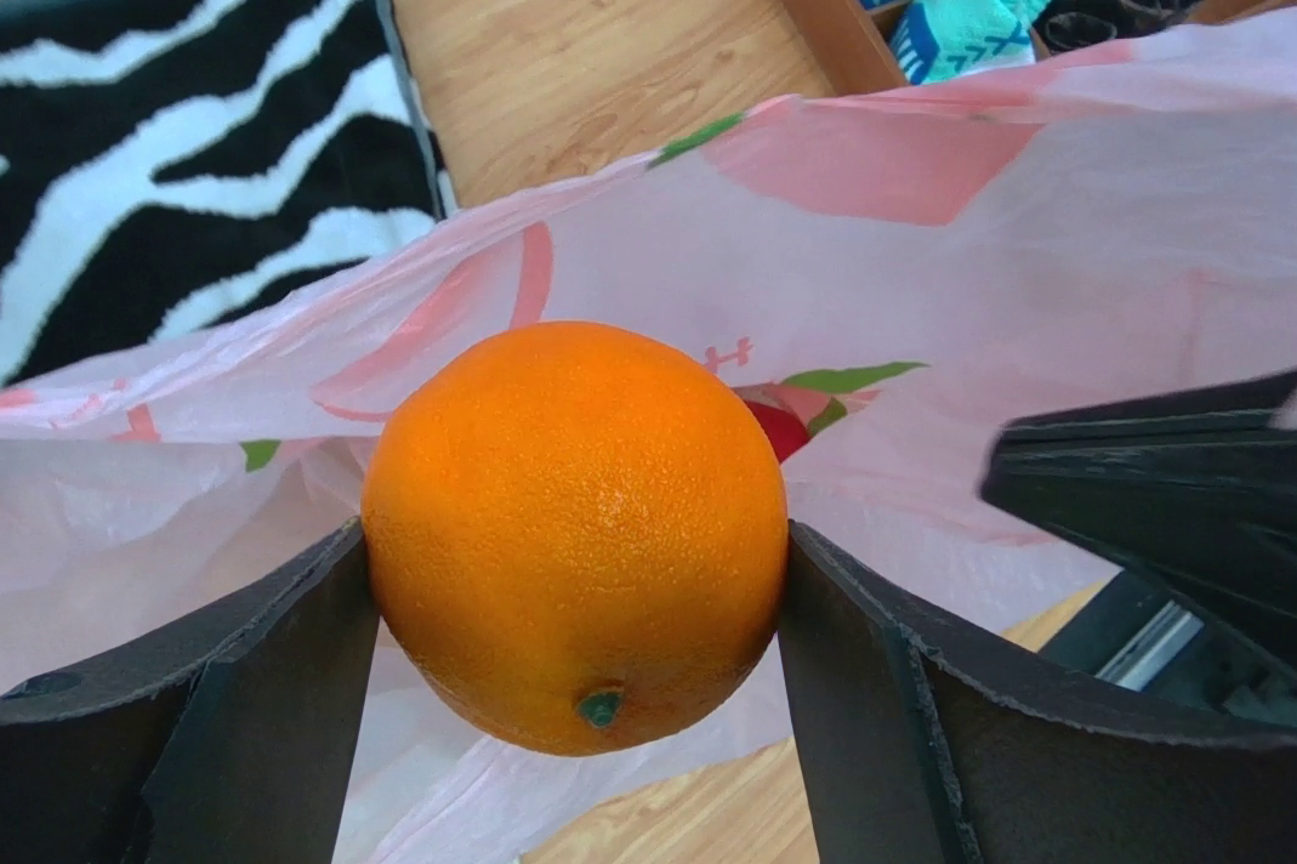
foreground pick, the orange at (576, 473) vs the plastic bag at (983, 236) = the orange
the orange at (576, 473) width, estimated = 0.07 m
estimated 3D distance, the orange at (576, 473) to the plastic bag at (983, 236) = 0.12 m
